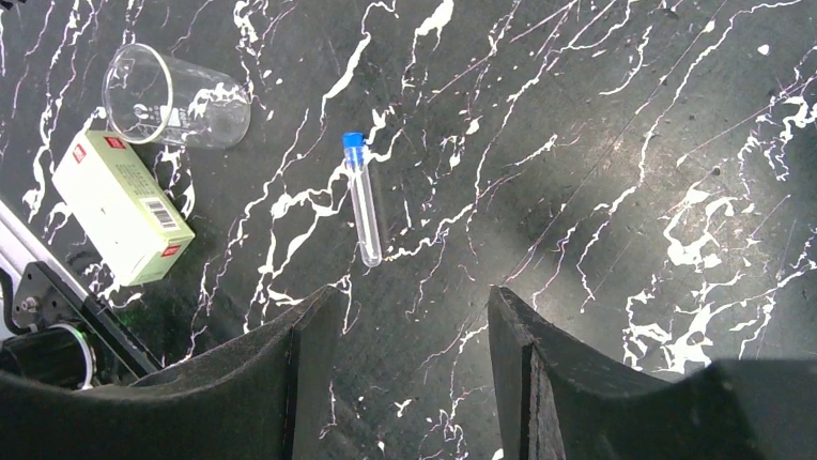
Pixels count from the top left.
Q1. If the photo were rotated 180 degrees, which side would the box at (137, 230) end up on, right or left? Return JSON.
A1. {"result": "right"}

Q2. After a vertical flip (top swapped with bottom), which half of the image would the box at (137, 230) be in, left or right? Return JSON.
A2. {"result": "left"}

